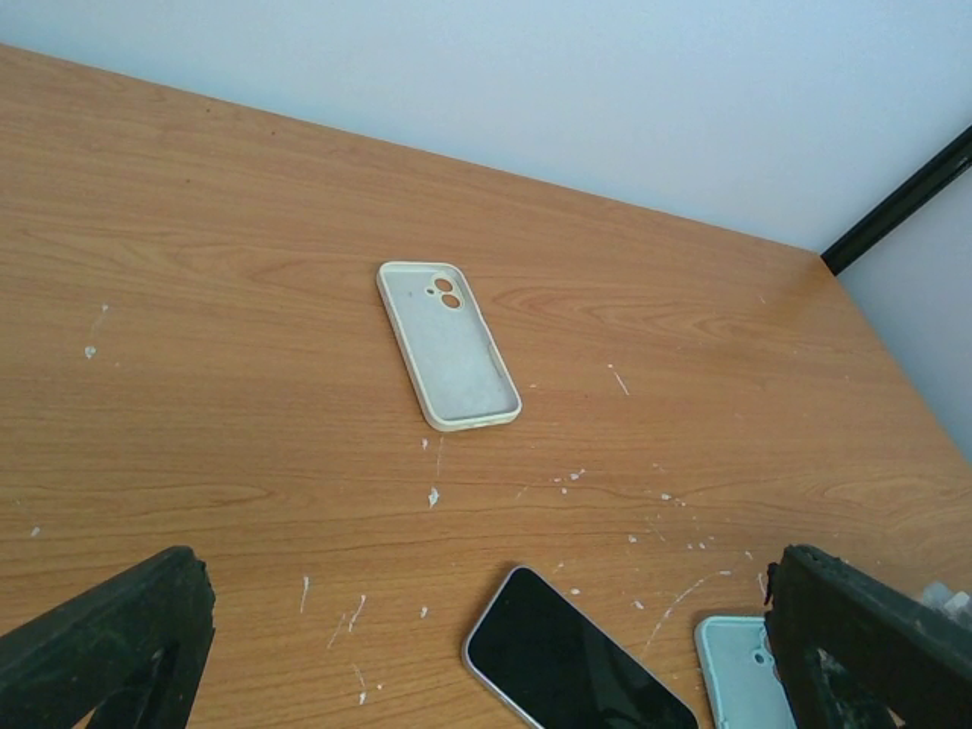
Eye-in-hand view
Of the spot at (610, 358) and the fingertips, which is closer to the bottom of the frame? the fingertips
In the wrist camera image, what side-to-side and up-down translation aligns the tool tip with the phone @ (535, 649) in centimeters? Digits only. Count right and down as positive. [2.8, 21.8]
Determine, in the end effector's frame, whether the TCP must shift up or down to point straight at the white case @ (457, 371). down
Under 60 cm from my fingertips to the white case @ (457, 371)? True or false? true
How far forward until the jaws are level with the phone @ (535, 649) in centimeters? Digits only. 16.9
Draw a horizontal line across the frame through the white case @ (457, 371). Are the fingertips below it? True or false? true
